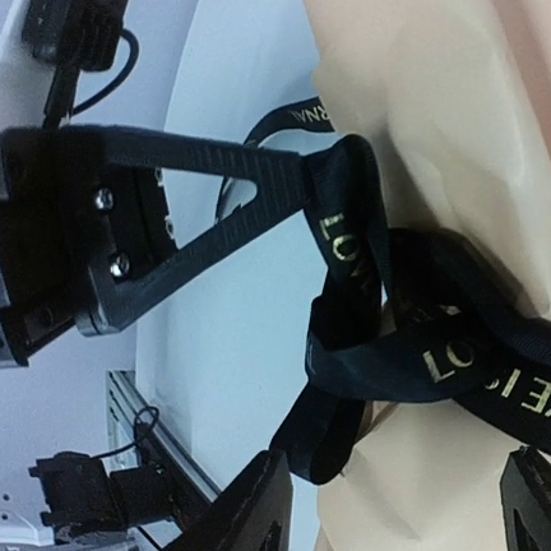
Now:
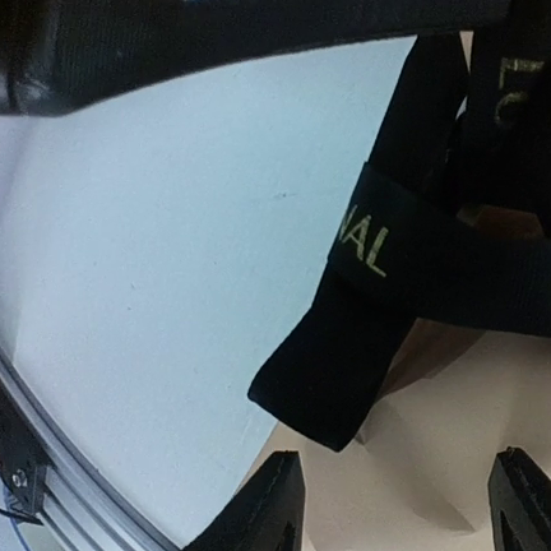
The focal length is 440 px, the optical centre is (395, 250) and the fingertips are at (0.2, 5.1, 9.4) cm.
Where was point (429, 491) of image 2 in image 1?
[388, 510]
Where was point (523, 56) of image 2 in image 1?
[328, 215]
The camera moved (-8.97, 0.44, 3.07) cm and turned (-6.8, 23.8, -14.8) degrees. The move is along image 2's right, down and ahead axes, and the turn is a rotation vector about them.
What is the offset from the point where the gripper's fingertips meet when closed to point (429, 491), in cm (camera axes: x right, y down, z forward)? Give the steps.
In image 1: (388, 510)
Lens distortion: noticeable, but triangulation still works here
Corrected for the turn = (388, 510) rotated by (6.8, -23.8, 14.8) degrees = (133, 437)
Parallax in x = 133 - 429 = -296 px
Pixels from centre = 133 - 395 = -262 px
Depth = (focal length · move right - pixels from centre · move ahead) / parallax = (440 · (-8.97) - (-262) · 3.07) / (-296) = (-3946.8 - (-804.34)) / (-296) = -3142.46 / (-296) = 10.6 cm
Right of the camera ≈ 0.9 cm
Down from the camera ≈ 6.5 cm
Offset = (right, down, depth) - fingertips = (0.9, 6.5, 10.6) - (0.2, 5.1, 9.4) = (0.7, 1.4, 1.2) cm
Between the fingers? maybe
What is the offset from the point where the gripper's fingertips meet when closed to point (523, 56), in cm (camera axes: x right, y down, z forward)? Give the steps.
In image 1: (328, 215)
Lens distortion: noticeable, but triangulation still works here
Corrected for the turn = (328, 215) rotated by (6.8, -23.8, 14.8) degrees = (136, 105)
Parallax in x = 136 - 523 = -387 px
Pixels from centre = 136 - 395 = -259 px
Depth = (focal length · move right - pixels from centre · move ahead) / parallax = (440 · (-8.97) - (-259) · 3.07) / (-387) = (-3946.8 - (-795.13)) / (-387) = -3151.67 / (-387) = 8.1 cm
Right of the camera ≈ 2.6 cm
Down from the camera ≈ -4.0 cm
Offset = (right, down, depth) - fingertips = (2.6, -4.0, 8.1) - (0.2, 5.1, 9.4) = (2.4, -9.1, -1.3) cm
Between the fingers? no
